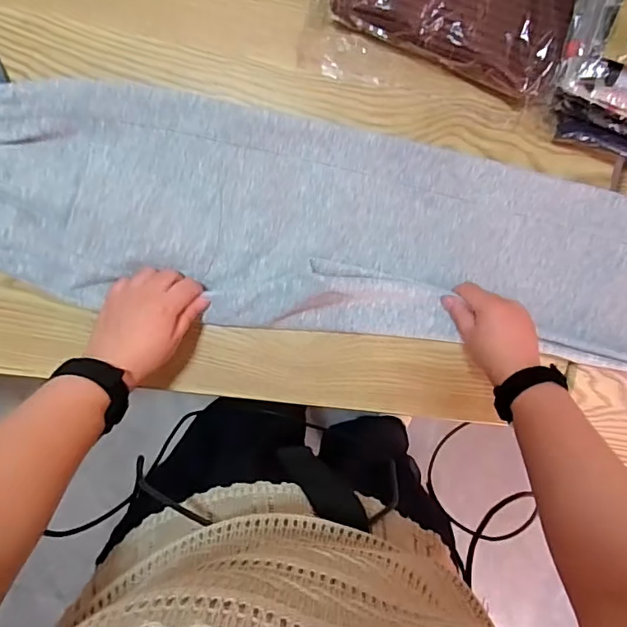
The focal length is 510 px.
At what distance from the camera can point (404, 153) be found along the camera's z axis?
523 mm

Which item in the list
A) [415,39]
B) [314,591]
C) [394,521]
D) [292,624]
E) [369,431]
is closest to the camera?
[292,624]

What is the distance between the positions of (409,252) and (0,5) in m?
0.470

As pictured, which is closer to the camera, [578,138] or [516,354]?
[516,354]

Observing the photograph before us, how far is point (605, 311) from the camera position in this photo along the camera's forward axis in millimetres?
543

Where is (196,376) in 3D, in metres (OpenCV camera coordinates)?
(-0.122, 0.067, 0.560)

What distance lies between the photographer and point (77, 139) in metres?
0.515

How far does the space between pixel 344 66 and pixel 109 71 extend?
23.9cm

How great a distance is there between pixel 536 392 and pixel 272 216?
31.2 centimetres

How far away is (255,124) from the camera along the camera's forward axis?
516mm

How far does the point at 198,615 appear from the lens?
0.202 m

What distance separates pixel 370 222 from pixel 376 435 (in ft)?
2.488

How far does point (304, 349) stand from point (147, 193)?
0.224m

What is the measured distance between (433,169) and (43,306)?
0.432m

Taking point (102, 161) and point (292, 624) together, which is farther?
point (102, 161)

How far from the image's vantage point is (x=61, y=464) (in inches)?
14.89

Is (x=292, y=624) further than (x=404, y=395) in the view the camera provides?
No

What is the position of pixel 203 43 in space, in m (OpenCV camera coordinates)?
(-0.110, -0.277, 0.534)

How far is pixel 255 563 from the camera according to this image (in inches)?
10.12

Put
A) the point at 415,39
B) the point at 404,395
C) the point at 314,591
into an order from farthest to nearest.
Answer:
the point at 404,395 → the point at 415,39 → the point at 314,591

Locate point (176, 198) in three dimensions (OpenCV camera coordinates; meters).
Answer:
(-0.135, -0.117, 0.530)

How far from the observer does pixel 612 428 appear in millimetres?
558

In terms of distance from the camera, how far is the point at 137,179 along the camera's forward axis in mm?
523
